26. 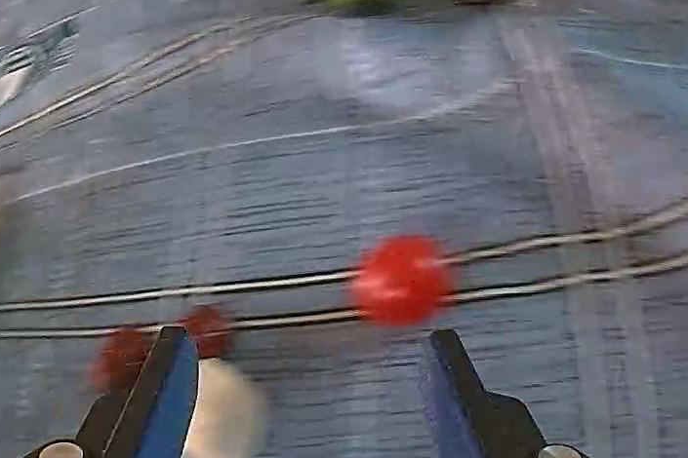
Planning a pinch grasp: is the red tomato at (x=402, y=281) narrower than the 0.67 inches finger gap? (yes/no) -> No
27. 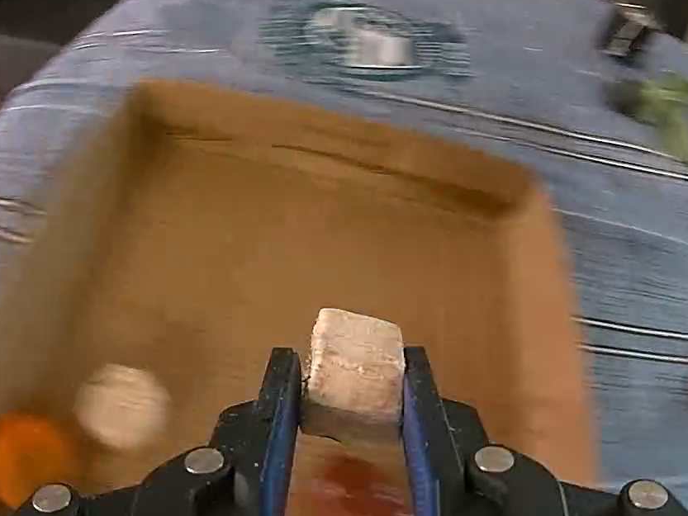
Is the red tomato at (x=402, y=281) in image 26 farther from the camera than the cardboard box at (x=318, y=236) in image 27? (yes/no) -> No
